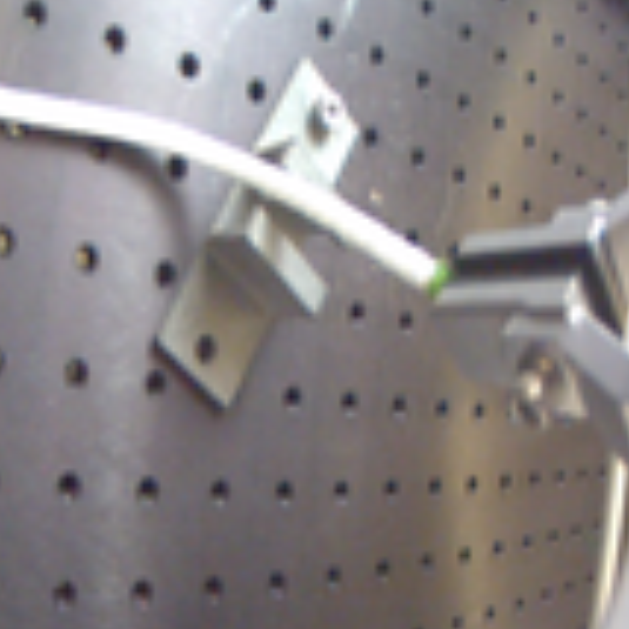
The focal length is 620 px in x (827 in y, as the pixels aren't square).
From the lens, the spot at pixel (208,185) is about 7.4 inches away.
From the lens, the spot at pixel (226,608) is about 7.8 inches away.
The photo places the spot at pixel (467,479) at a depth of 10.8 inches.
